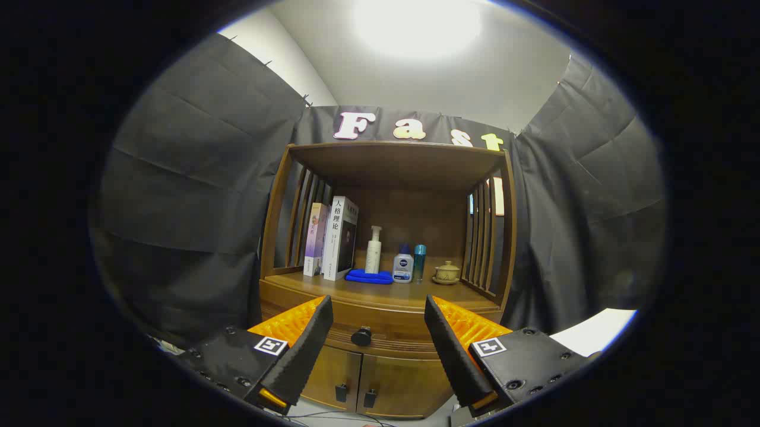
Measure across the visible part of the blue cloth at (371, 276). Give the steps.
Physical size ≈ 13.0 cm
Edge pixels: (347, 274), (392, 278)
Size in the image = √((392 − 347)² + (278 − 274)²) = 45 px
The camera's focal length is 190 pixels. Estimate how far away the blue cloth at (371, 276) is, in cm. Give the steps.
Distance from the camera = focal length × physical size / size in the image = 190 × 13.0 / 45 = 54.9 cm
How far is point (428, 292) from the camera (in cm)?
47.2
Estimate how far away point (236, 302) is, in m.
0.647
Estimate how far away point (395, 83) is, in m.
1.878
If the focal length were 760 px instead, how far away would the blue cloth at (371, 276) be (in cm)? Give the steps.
Distance from the camera = focal length × physical size / size in the image = 760 × 13.0 / 45 = 219.6 cm
